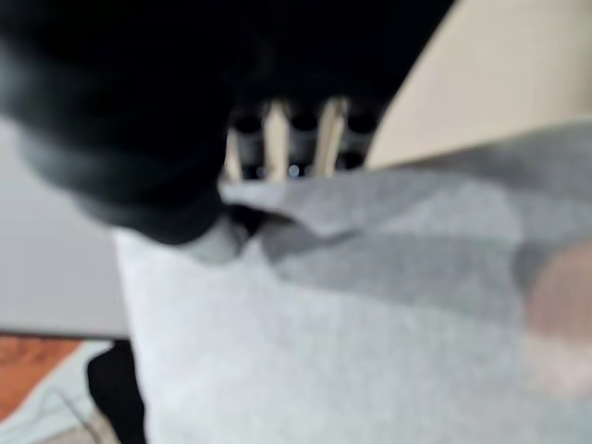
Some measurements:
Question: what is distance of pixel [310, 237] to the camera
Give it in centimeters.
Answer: 10.4 cm

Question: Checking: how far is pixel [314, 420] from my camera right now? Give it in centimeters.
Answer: 10.1 cm

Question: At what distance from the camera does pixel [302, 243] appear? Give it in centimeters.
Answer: 10.5 cm

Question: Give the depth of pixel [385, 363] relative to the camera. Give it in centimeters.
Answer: 9.7 cm

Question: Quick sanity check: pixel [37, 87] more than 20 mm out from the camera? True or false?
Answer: true

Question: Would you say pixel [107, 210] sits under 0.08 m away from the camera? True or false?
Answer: true

